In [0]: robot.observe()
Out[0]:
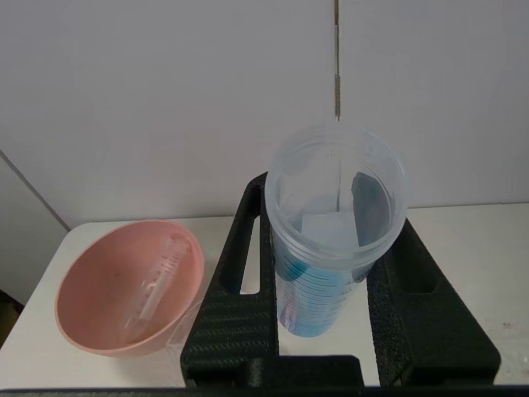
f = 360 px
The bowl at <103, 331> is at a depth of thirty-nine centimetres.
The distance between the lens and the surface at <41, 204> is fifty-two centimetres.
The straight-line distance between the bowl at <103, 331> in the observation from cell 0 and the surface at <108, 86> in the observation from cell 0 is twenty-five centimetres.
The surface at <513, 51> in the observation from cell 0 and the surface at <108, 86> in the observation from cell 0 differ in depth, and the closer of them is the surface at <513, 51> in the observation from cell 0.
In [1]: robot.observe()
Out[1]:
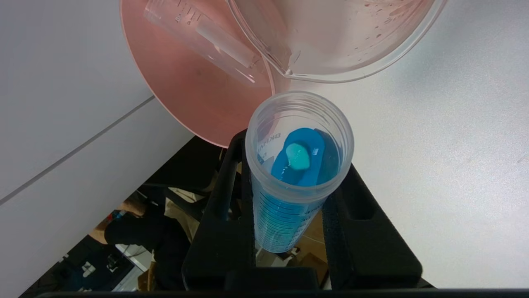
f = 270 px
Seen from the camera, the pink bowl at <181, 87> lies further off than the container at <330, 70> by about sixteen centimetres.
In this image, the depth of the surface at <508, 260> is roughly twenty-five centimetres.
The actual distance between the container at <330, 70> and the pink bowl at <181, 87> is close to nineteen centimetres.
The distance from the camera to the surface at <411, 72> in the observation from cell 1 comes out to nineteen centimetres.
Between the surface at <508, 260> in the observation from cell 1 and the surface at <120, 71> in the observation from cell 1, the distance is forty-six centimetres.
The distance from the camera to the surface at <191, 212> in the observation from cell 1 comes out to ninety-eight centimetres.
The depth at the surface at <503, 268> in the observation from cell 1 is twenty-six centimetres.
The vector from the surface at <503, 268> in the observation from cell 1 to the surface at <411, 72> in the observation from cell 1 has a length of twenty-three centimetres.
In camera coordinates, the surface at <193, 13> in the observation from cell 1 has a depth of twenty-one centimetres.
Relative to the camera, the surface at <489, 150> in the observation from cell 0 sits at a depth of thirty-eight centimetres.
